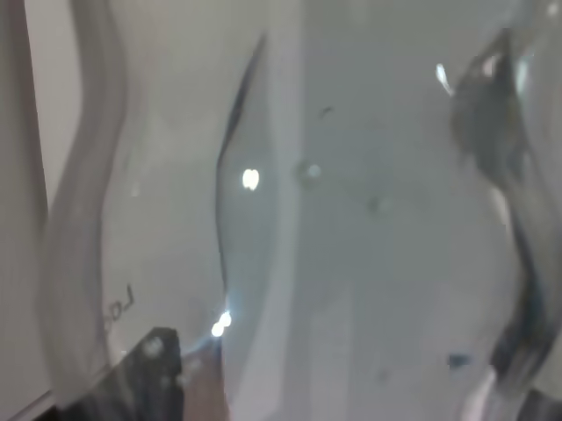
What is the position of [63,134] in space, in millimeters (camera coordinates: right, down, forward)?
(-113, -38, 282)

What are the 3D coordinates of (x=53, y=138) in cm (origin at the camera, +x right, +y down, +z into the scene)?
(-12.1, -3.7, 28.8)

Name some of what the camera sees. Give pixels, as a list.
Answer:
- bottle (335, 218)

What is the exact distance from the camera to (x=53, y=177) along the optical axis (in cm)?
30.2

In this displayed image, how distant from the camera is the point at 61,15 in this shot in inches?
9.71

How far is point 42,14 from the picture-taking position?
10.03 inches

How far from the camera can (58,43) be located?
0.841ft

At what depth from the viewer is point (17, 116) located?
303 mm

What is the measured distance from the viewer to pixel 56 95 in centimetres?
27.3

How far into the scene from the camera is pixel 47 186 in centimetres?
30.8

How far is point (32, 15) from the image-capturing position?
0.852ft
